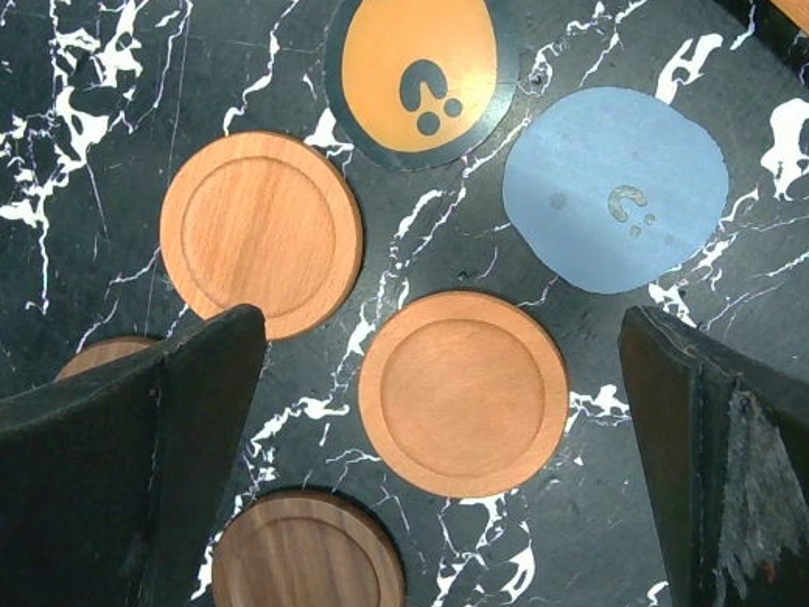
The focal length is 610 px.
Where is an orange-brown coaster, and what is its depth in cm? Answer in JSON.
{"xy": [464, 392], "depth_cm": 25.9}
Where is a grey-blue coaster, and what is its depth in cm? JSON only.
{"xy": [616, 185], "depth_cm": 24.9}
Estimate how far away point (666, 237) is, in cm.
24.9
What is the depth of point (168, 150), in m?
0.269
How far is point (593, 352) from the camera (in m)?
0.259
